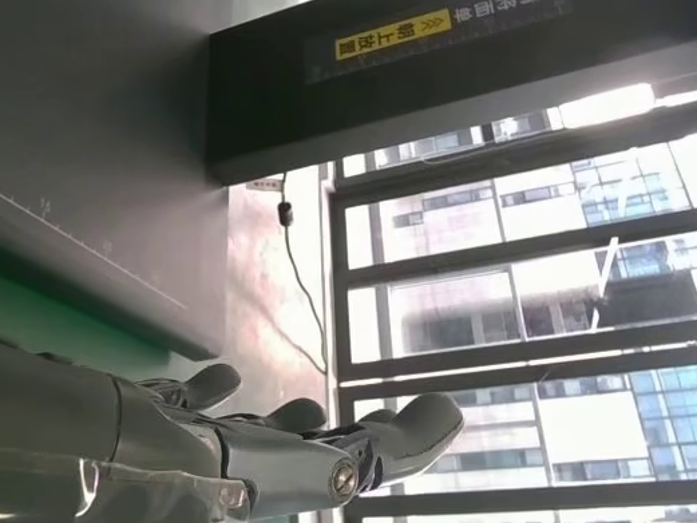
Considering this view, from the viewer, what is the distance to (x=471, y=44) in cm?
41.7

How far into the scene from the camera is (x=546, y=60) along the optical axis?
1.294 ft

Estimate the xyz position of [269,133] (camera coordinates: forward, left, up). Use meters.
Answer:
(0.443, 0.062, 0.099)

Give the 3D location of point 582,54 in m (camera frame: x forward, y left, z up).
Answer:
(0.388, -0.152, 0.135)

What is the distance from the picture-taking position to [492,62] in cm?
40.6

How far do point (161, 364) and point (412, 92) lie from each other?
0.262m

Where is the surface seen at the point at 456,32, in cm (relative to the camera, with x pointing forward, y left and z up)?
(42.4, -7.7, 16.5)

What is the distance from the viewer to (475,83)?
1.329 feet

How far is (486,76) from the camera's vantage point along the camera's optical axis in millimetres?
405

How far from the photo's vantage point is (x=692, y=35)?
1.215 ft

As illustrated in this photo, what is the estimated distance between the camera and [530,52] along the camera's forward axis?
0.400 meters

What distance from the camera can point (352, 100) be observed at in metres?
0.432

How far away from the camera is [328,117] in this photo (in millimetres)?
433
